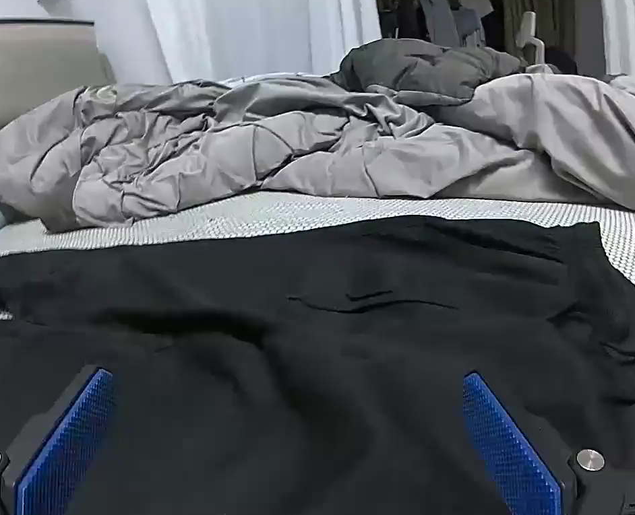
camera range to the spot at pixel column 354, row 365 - 8.8 inches
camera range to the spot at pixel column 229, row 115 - 37.3 inches
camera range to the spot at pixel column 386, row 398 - 8.0 inches
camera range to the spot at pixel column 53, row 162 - 32.5 inches
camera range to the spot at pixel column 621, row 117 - 18.4 inches
